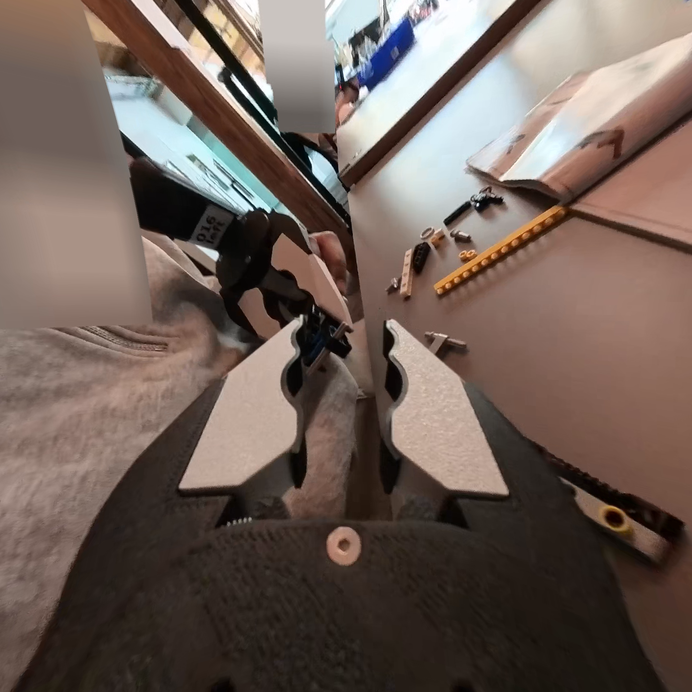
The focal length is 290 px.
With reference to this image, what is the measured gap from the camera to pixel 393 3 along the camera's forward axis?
3.933 metres

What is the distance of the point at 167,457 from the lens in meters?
0.069

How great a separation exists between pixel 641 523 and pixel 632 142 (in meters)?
0.224

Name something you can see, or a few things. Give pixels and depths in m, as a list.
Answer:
- yellow plate (501,249): 0.223 m
- assembly (322,340): 0.179 m

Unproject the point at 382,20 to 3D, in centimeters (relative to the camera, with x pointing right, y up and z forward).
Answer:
(22.2, 199.5, 178.1)

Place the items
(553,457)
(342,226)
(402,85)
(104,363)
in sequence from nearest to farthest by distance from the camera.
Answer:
(553,457) → (104,363) → (402,85) → (342,226)

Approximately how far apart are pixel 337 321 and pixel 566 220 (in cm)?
17.6

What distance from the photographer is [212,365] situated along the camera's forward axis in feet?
0.657

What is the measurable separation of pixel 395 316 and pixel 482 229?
4.33 inches

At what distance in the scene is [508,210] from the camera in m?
0.254

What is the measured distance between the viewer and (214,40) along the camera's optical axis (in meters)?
0.576

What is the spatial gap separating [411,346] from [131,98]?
21.499 feet

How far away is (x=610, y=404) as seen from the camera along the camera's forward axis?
12.9 cm

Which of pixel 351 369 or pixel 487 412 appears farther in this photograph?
pixel 351 369

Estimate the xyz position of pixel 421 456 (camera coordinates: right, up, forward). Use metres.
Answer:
(0.018, -0.026, 0.069)

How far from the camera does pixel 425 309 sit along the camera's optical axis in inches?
10.06

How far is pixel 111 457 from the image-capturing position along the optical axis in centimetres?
12.9

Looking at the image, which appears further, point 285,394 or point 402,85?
point 402,85
